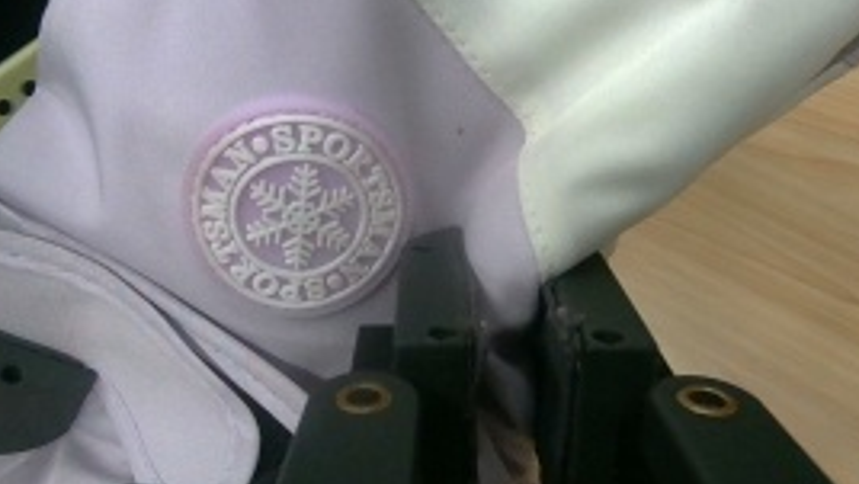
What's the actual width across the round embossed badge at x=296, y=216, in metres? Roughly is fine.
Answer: Approx. 0.03 metres.
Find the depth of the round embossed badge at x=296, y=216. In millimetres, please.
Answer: Approx. 86 millimetres.
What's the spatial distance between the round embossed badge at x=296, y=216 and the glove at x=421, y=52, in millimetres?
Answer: Approx. 25 millimetres.
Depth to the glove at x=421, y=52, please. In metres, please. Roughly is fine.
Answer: Approx. 0.08 metres.
